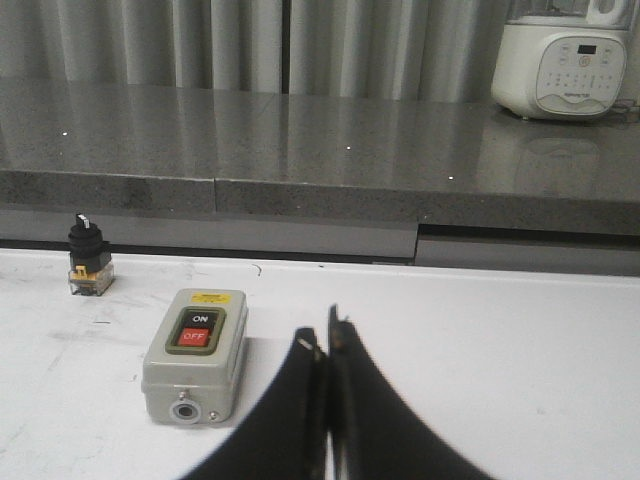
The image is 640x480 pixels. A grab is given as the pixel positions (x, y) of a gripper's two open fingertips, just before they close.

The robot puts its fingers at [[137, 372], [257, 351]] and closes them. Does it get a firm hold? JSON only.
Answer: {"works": true}

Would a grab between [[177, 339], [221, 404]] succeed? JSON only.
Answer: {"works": false, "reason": "finger_hits_object"}

